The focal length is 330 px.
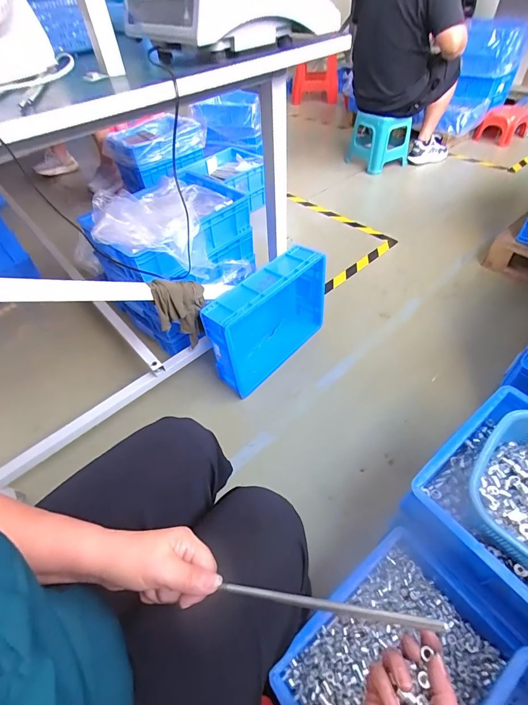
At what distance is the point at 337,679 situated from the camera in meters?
0.484

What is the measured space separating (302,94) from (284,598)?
9.464 feet

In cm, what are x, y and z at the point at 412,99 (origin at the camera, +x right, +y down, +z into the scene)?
(71.3, -121.2, 159.5)

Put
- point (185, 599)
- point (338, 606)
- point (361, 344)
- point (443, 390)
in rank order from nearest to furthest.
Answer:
point (338, 606)
point (185, 599)
point (443, 390)
point (361, 344)

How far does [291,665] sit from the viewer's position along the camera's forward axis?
19.46 inches

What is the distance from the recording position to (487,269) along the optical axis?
133.6cm

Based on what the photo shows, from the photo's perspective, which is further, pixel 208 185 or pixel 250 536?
pixel 208 185

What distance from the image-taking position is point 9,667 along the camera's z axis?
0.175 metres

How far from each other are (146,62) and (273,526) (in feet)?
2.467

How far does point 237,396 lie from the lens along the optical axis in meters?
1.036

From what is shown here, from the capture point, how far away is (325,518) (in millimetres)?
787

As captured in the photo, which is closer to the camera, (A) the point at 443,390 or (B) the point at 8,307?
(A) the point at 443,390

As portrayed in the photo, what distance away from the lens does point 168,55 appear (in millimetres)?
589

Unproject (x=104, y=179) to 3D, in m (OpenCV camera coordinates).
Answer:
(-0.887, -0.959, 1.842)

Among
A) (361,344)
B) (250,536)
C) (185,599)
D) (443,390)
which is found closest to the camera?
(185,599)

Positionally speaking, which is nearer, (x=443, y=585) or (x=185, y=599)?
(x=185, y=599)

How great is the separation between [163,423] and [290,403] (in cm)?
54.4

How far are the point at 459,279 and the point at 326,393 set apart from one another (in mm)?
765

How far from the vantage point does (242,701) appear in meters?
0.313

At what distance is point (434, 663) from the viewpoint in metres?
0.336

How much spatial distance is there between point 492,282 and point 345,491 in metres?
1.036

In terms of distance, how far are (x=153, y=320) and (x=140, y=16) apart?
68.7 centimetres

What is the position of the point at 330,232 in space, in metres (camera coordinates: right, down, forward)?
(0.303, -0.547, 1.521)
